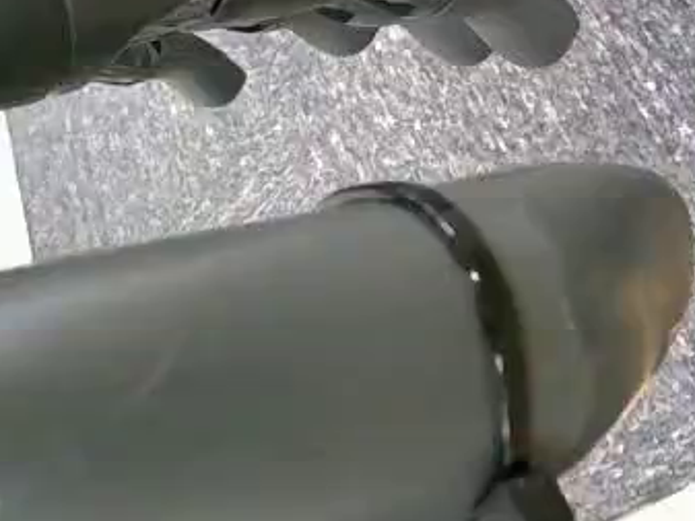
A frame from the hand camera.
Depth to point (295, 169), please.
Roughly 96.1 centimetres from the viewpoint.
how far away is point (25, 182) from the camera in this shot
Roughly 146.9 centimetres.
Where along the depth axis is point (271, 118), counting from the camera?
That's 100.2 centimetres.
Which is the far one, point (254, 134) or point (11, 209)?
My answer is point (11, 209).
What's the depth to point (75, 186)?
Its depth is about 133.5 centimetres.
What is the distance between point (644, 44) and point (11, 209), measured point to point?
Somewhere around 114.2 centimetres.
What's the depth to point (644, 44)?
It's 67.6 centimetres away.
